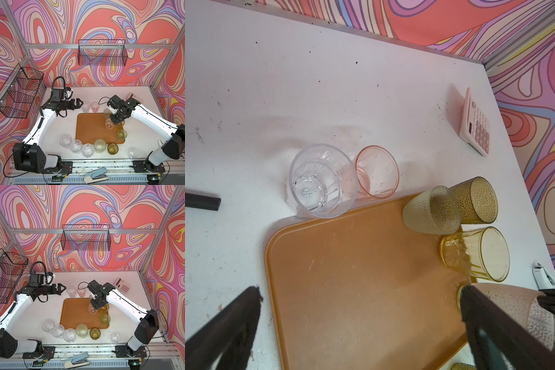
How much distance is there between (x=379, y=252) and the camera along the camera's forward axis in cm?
35.0

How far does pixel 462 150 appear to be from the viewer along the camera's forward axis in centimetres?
53.9

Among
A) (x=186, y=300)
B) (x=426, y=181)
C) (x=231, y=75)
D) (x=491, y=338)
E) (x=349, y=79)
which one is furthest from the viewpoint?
(x=426, y=181)

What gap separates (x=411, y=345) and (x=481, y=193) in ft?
0.869

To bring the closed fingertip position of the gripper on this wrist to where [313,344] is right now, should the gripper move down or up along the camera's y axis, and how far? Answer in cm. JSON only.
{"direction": "down", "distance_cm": 14.5}

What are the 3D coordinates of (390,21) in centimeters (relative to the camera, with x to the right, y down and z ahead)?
(4.6, -35.8, 48.4)

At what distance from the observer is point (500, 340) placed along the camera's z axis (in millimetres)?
72

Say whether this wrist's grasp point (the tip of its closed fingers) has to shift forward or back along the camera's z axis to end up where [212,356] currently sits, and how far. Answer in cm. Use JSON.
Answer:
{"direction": "back", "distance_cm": 3.0}

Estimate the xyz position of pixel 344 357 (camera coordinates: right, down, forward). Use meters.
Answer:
(-0.036, 0.222, 0.286)

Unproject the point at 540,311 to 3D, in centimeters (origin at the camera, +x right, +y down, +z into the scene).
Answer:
(21.3, 14.7, 27.2)

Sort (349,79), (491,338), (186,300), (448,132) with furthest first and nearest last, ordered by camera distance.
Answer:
1. (448,132)
2. (349,79)
3. (186,300)
4. (491,338)

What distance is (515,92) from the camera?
0.707 meters

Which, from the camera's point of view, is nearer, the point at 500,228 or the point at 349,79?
the point at 349,79

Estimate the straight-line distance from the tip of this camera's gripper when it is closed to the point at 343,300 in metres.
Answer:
0.236

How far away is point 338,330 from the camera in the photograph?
291 mm

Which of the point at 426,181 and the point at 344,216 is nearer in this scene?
the point at 344,216

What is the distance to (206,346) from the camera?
6.2 cm

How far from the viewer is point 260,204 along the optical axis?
27.5 cm

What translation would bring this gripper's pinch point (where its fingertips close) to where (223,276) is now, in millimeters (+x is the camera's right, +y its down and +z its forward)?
(-169, 52, 145)

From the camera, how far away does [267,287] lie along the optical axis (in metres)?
0.260

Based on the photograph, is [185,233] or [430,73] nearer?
[185,233]

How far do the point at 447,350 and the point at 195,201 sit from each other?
0.448m

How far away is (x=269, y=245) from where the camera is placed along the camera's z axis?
265mm

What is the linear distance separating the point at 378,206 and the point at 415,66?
35.9cm

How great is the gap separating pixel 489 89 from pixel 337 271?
0.708 meters

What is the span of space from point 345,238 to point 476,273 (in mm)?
227

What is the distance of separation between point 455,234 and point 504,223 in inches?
9.37
